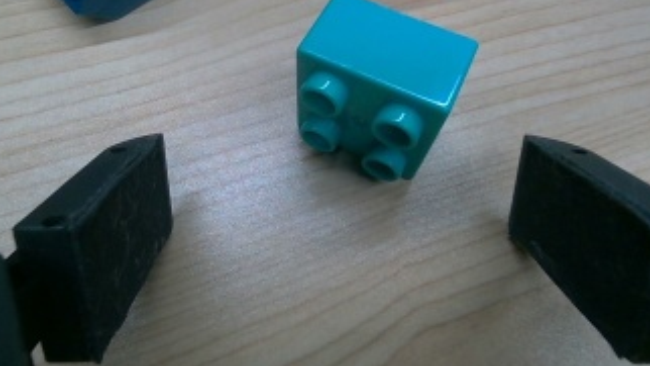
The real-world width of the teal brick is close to 3.1 centimeters.
